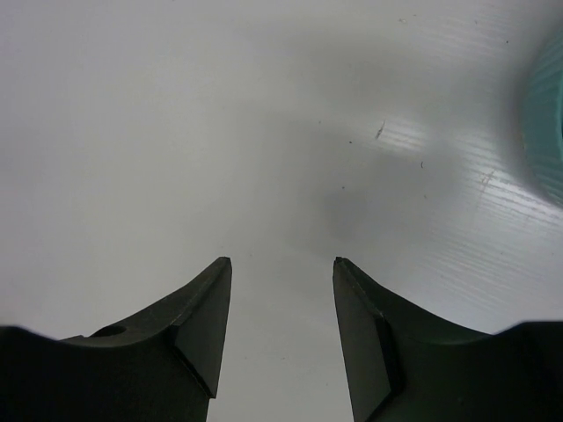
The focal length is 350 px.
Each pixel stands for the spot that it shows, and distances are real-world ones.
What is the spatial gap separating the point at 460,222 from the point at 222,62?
224mm

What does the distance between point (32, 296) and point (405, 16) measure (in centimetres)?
53.5

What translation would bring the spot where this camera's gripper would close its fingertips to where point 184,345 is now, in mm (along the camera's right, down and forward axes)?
(-21, 8, -71)

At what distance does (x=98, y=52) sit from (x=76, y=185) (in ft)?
0.468

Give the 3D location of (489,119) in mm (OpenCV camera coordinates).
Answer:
(131, -63, 223)

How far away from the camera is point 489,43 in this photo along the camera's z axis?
0.215 m

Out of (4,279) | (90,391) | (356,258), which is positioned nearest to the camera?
(90,391)

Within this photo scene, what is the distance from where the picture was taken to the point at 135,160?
0.341m

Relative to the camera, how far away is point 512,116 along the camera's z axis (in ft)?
0.716

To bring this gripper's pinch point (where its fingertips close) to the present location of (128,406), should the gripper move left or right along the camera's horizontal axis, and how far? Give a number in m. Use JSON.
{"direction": "left", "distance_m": 0.024}

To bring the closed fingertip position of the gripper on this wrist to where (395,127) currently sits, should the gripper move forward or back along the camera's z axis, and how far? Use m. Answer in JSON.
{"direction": "forward", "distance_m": 0.097}

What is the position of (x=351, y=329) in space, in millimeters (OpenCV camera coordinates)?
(20, 36, 110)

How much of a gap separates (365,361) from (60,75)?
41.2 cm

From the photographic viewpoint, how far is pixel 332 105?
0.850 feet

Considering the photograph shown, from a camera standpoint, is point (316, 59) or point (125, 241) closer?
point (316, 59)

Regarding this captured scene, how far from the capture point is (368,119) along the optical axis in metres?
0.251

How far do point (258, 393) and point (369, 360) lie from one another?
0.299m

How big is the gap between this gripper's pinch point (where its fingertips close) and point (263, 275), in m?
0.168

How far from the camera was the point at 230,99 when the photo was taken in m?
0.289

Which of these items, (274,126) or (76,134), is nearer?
(274,126)

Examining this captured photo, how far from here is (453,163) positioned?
9.30 inches

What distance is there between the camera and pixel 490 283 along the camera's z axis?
0.798 feet

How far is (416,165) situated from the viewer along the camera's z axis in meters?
0.246

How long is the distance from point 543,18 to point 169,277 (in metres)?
0.362

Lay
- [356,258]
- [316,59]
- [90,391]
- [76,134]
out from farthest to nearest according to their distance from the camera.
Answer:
1. [76,134]
2. [356,258]
3. [316,59]
4. [90,391]

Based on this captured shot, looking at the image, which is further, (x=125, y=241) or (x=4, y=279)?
(x=4, y=279)

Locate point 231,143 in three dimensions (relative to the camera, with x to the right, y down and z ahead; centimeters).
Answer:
(-4.8, -6.1, 29.7)
